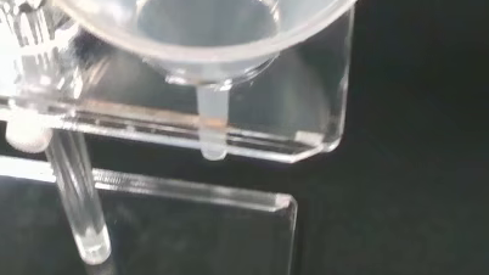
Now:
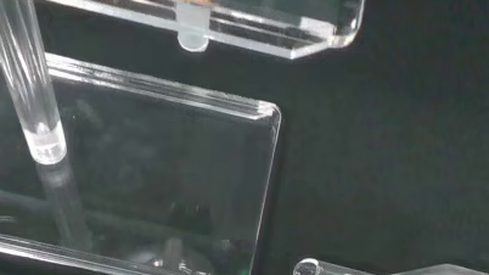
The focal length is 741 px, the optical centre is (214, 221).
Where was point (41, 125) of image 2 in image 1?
[89, 230]
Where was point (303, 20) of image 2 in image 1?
[298, 133]
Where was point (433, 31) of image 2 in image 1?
[425, 121]
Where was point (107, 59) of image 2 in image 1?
[142, 169]
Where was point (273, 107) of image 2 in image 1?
[289, 199]
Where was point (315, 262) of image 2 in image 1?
out of view
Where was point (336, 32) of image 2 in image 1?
[324, 140]
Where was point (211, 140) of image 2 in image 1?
[236, 231]
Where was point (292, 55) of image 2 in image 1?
[292, 160]
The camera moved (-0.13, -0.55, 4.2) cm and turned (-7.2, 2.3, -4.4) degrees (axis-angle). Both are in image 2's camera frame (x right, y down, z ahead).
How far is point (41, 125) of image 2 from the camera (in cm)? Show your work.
In image 1: (89, 230)
Lens distortion: small
With the camera's turn undone = (89, 230) rotated by (7.2, -2.3, 4.4) degrees = (60, 125)
Shift in x = 60 − 41 = 19 px
Pixels from centre = 60 − 214 = -154 px
Depth = (focal length × move right − pixels from centre × move ahead) / shift = (741 × (-0.13) − (-154) × 4.2) / 19 = (-96.33 − (-646.8)) / 19 = 550.47 / 19 = 29.0 cm
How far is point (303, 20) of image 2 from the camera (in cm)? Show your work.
In image 1: (298, 133)
Lens distortion: small
With the camera's turn undone = (298, 133) rotated by (7.2, -2.3, 4.4) degrees = (280, 43)
Shift in x = 280 − 303 = -23 px
Pixels from centre = 280 − 214 = 66 px
Depth = (focal length × move right − pixels from centre × move ahead) / shift = (741 × (-0.13) − 66 × 4.2) / (-23) = (-96.33 − 277.2) / (-23) = -373.53 / (-23) = 16.2 cm
